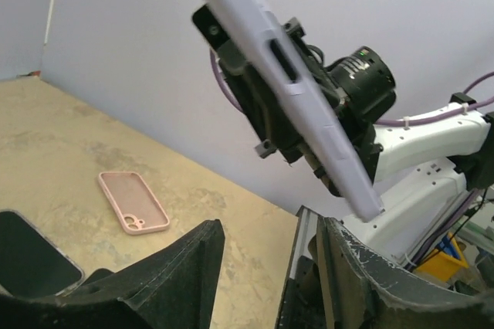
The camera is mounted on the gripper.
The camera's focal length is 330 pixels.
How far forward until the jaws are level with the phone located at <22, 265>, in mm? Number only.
97

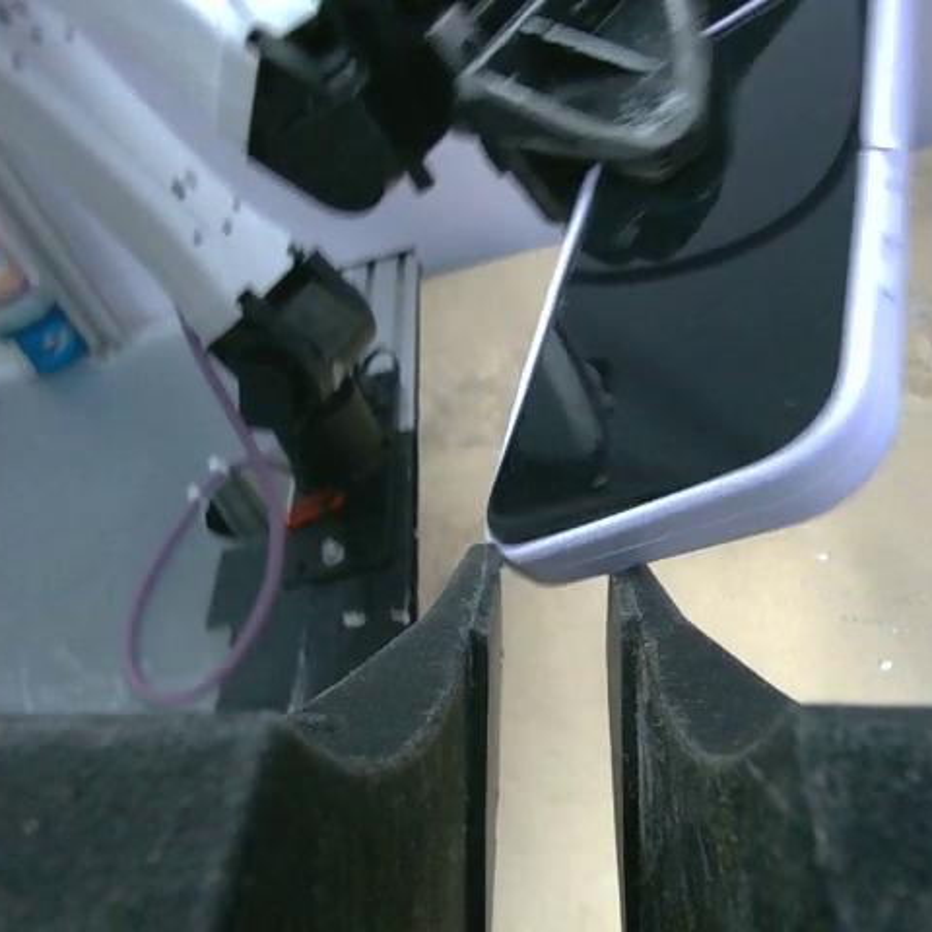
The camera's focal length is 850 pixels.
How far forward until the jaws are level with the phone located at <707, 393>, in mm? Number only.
10

